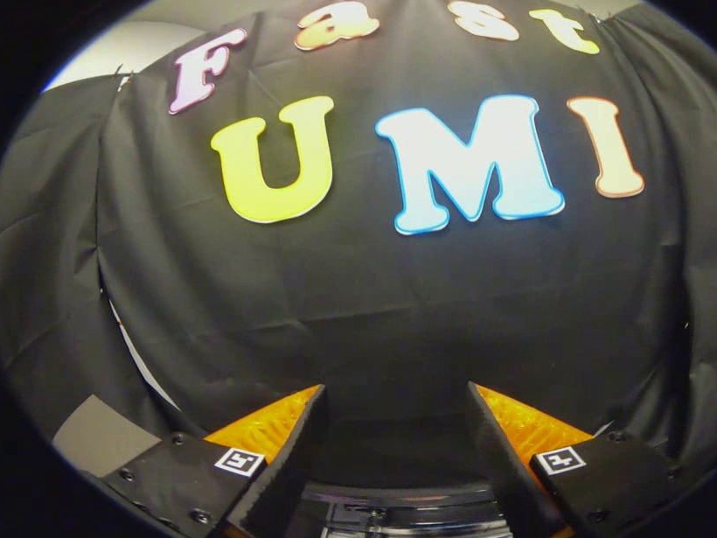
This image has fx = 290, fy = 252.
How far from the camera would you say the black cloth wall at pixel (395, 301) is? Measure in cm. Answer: Its depth is about 62.4 cm.
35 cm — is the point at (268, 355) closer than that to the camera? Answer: No
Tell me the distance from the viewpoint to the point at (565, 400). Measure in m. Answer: The camera is 0.579 m from the point at (565, 400).
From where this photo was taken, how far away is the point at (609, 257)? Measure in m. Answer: Maybe 0.483 m.
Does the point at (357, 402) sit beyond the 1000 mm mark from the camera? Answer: No
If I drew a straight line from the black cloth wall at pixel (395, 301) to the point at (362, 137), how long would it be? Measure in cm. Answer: Around 42.2 cm, point to point.
